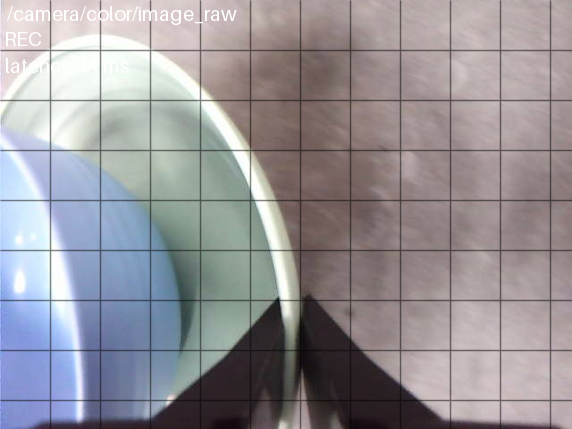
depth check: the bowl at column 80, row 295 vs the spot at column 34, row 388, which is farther spot at column 34, row 388
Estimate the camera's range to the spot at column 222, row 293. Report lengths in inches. 5.9
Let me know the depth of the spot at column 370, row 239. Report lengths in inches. 7.5
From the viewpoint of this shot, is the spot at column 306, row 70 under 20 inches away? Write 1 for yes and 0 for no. 1
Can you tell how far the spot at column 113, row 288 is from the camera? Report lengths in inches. 4.4
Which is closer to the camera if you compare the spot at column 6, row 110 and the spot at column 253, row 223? spot at column 253, row 223
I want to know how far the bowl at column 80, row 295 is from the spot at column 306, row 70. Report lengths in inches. 6.7
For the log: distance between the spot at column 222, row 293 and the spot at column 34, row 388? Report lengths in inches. 3.6
